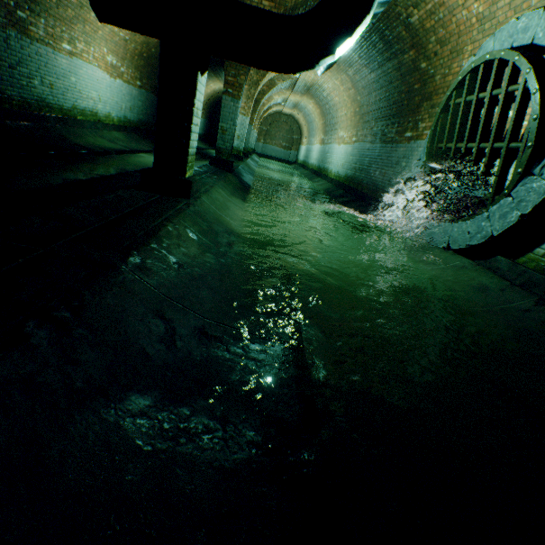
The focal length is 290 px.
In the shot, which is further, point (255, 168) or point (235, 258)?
point (255, 168)

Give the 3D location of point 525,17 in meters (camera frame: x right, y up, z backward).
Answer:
(3.49, 3.51, -3.91)

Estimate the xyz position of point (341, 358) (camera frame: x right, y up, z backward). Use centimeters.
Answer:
(53, -66, -222)

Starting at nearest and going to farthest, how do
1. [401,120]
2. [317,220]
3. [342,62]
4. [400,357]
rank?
[400,357]
[317,220]
[401,120]
[342,62]

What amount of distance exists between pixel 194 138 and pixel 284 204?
4.63 meters

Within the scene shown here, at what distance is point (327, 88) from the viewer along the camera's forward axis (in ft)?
46.3

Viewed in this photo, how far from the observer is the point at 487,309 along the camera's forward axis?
3.40m

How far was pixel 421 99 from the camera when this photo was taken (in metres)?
7.07

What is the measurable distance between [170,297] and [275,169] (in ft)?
67.9

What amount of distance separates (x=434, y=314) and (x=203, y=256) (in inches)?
101

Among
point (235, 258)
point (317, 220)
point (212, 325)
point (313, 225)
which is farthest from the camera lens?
point (317, 220)

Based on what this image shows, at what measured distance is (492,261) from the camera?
4.19 metres

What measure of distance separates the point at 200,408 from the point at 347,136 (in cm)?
1425

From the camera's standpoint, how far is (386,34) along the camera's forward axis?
7.30 meters

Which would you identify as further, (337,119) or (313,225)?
(337,119)

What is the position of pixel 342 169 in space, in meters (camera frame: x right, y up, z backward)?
(3.18, 4.66, -13.00)

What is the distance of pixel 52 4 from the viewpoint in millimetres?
7060

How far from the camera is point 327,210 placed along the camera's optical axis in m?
8.53

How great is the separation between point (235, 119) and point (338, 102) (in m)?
8.46

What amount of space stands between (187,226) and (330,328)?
67.4 inches

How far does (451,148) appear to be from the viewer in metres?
5.14

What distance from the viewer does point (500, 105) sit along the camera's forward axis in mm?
4053

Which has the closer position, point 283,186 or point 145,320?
point 145,320
